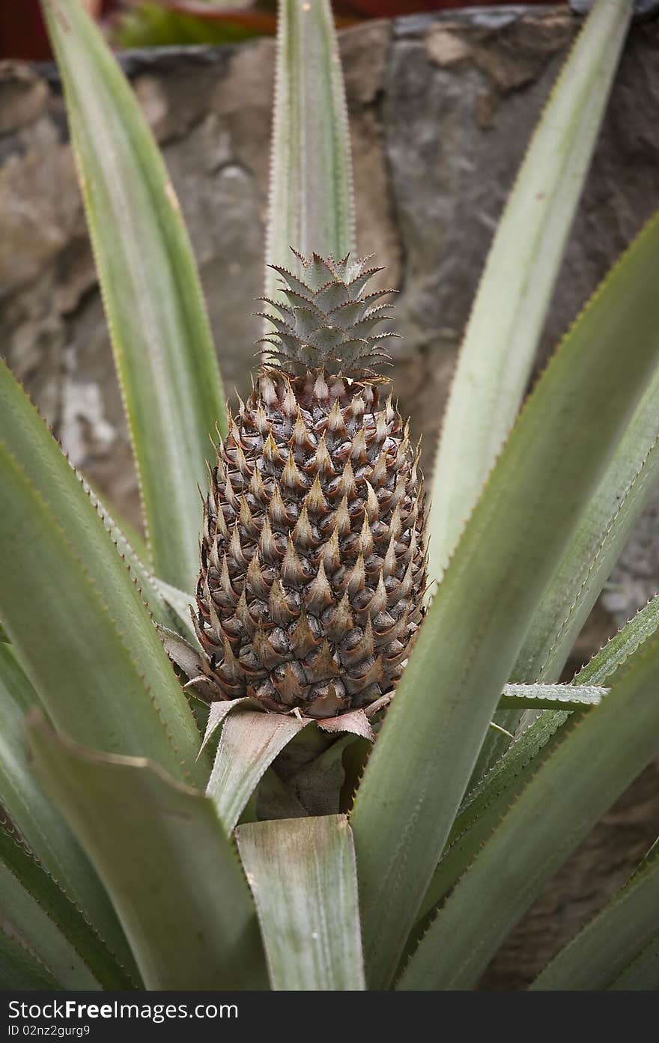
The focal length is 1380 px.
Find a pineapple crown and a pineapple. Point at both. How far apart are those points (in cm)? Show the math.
Pineapple crown: pixel (327, 316), depth ~ 69.0 cm
Pineapple: pixel (313, 514), depth ~ 67.9 cm
Offset in the image plane ~ 10.0 cm
Depth offset = 69.0 - 67.9 = 1.1 cm
Straight-line distance = sqrt(offset in the image plane**2 + depth offset**2) = sqrt(10.0**2 + 1.1**2) = 10.1 cm
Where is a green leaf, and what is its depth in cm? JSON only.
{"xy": [157, 864], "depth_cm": 56.1}
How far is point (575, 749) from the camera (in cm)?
60.3
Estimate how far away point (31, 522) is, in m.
0.552
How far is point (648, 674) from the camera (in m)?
0.581
